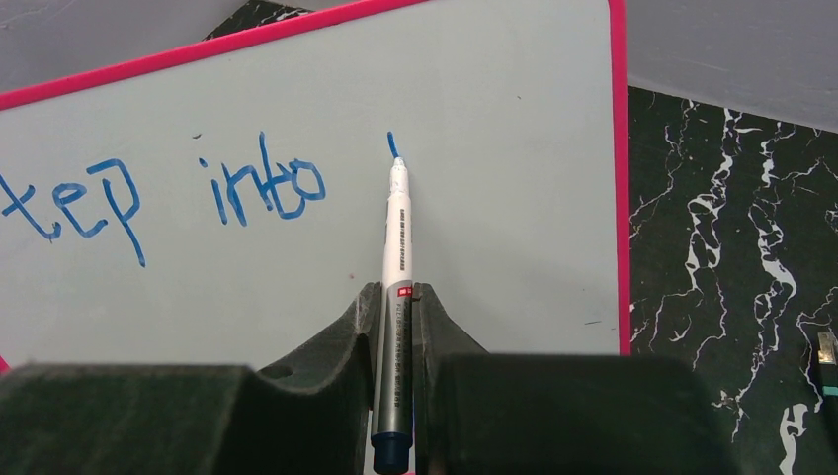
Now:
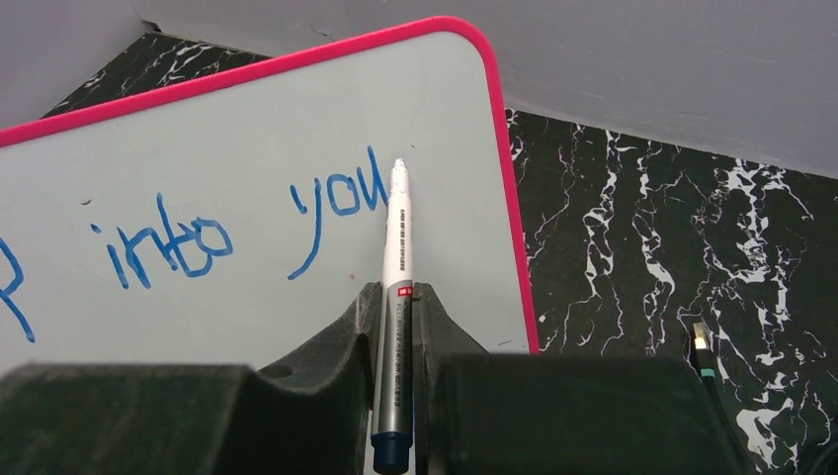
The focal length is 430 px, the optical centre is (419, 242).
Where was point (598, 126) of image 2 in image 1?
[715, 103]
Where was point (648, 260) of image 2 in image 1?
[765, 257]
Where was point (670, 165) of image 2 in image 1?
[803, 151]
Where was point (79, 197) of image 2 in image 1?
[191, 130]
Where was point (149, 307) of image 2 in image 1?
[244, 244]
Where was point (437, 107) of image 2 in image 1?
[552, 53]
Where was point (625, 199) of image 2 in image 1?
[741, 186]
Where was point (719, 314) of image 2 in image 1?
out of view
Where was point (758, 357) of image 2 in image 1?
out of view
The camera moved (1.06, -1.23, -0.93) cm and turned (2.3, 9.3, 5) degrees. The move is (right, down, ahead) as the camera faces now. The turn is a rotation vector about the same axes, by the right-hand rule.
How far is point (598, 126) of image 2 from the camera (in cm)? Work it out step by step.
Same point in image 1: (715, 103)
Lens distortion: small
Corrected for the turn = (715, 103) rotated by (-2.3, -9.3, -5) degrees = (608, 113)
Parallax in y = 113 − 126 = -13 px
Pixels from centre = 113 − 242 = -129 px
Depth = (focal length × move down − pixels from centre × move ahead) ÷ parallax = (430 × (-1.23) − (-129) × (-0.93)) ÷ (-13) = (-528.9 − 119.97) ÷ (-13) = -648.87 ÷ (-13) = 49.9 cm
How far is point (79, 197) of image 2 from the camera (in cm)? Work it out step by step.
Same point in image 1: (191, 130)
Lens distortion: small
Corrected for the turn = (191, 130) rotated by (-2.3, -9.3, -5) degrees = (86, 162)
Parallax in y = 162 − 197 = -35 px
Pixels from centre = 162 − 242 = -80 px
Depth = (focal length × move down − pixels from centre × move ahead) ÷ parallax = (430 × (-1.23) − (-80) × (-0.93)) ÷ (-35) = (-528.9 − 74.4) ÷ (-35) = -603.3 ÷ (-35) = 17.2 cm
